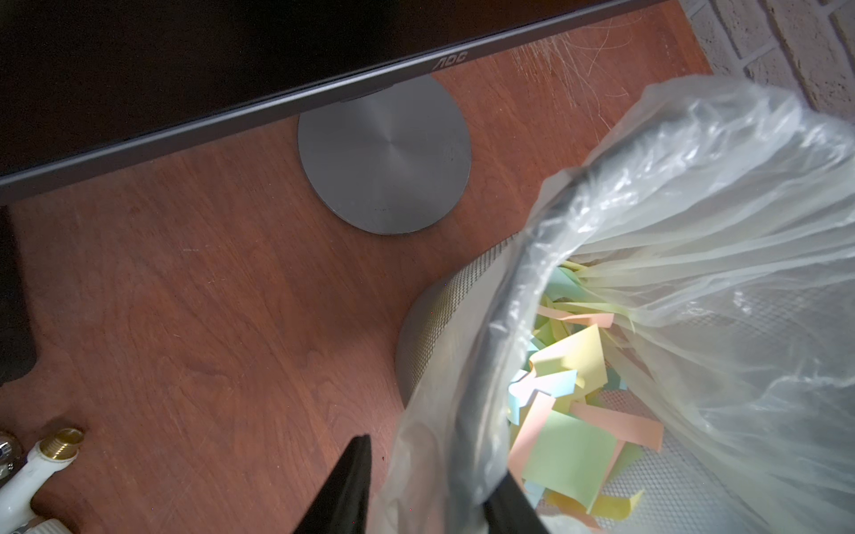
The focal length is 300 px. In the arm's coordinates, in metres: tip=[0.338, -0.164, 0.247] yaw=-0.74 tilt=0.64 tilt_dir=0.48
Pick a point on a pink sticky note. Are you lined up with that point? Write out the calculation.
Pink sticky note: pixel (541, 406)
Where the gripper would land if lowered straight down: (423, 439)
Error right in the image ~ 0.103 m
Error up in the image ~ -0.022 m, after correcting for the viewing angle (in raw pixels, the point is above the landing spot)
Image right, in the arm's axes = (cos(yaw), sin(yaw)) = (cos(-0.74), sin(-0.74)) = (0.738, -0.674)
Image up, in the arm's axes = (-sin(yaw), cos(yaw)) = (0.674, 0.738)
Move = error right * image right + error up * image up = 0.103 * (0.738, -0.674) + (-0.022) * (0.674, 0.738) = (0.061, -0.086) m
Target = tip + move = (0.338, -0.164) + (0.061, -0.086) = (0.399, -0.250) m
Length of the move = sqrt(0.061**2 + (-0.086)**2) = 0.105 m
Lined up (within 0.02 m)? 0.105 >= 0.02, so no
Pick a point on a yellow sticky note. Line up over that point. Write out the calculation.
Yellow sticky note: pixel (574, 353)
Where the gripper would land if lowered straight down: (423, 439)
Error right in the image ~ 0.128 m
Error up in the image ~ 0.010 m
Image right, in the arm's axes = (cos(yaw), sin(yaw)) = (cos(-0.74), sin(-0.74)) = (0.738, -0.674)
Image up, in the arm's axes = (-sin(yaw), cos(yaw)) = (0.674, 0.738)
Move = error right * image right + error up * image up = 0.128 * (0.738, -0.674) + 0.010 * (0.674, 0.738) = (0.101, -0.079) m
Target = tip + move = (0.338, -0.164) + (0.101, -0.079) = (0.439, -0.243) m
Length of the move = sqrt(0.101**2 + (-0.079)**2) = 0.128 m
Lined up already (within 0.02 m)? 0.128 >= 0.02, so no
